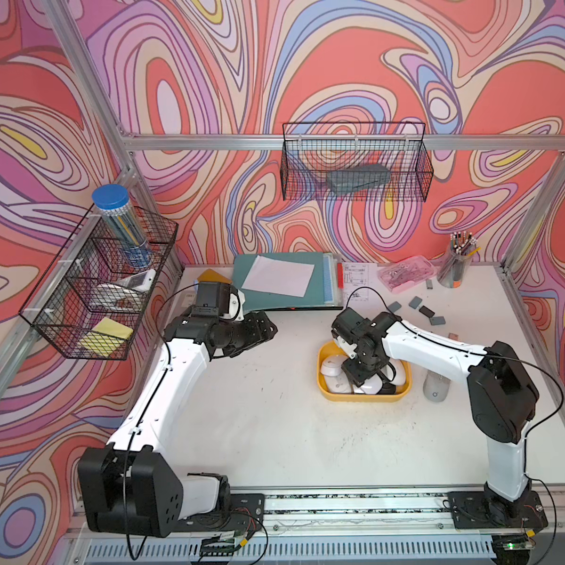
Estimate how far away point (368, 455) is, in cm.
83.1
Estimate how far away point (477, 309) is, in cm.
110.8
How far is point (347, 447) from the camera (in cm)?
84.3
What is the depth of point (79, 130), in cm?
77.7
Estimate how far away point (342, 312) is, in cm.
75.1
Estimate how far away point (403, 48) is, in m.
0.783
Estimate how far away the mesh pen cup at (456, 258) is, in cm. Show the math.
Real size ≈ 19.4 cm
Opposite edges: (447, 287), (465, 230)
Size in pixels = sqrt((465 - 447)^2 + (287 - 230)^2) = 60 px
Focal length ≈ 350 px
Depth = focal length * real size / size in pixels = 350 * 19.4 / 60 = 113.2 cm
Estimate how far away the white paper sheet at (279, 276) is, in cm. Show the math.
Real size ≈ 21.5 cm
Opposite edges: (248, 271), (310, 281)
Size in pixels = sqrt((310 - 248)^2 + (281 - 271)^2) = 63 px
Depth = focal length * real size / size in pixels = 350 * 21.5 / 63 = 119.4 cm
